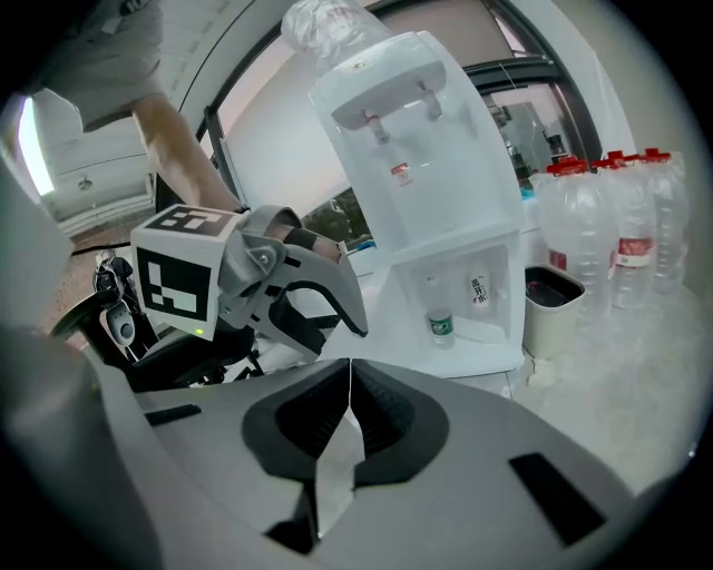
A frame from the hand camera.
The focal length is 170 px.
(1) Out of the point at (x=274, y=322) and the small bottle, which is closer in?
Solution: the point at (x=274, y=322)
